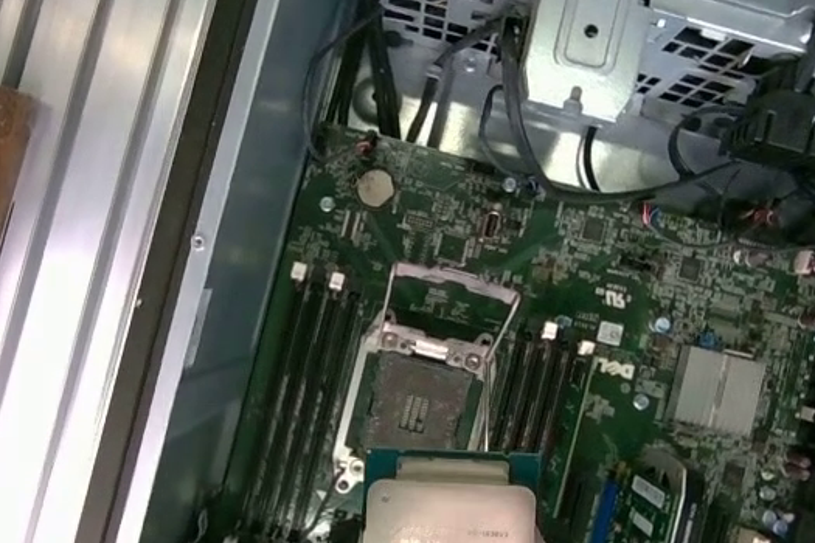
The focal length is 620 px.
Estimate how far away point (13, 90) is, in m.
0.344
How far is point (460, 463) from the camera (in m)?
0.158
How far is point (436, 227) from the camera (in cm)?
33.9
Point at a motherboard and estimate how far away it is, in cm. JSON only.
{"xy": [455, 307], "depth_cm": 33.8}
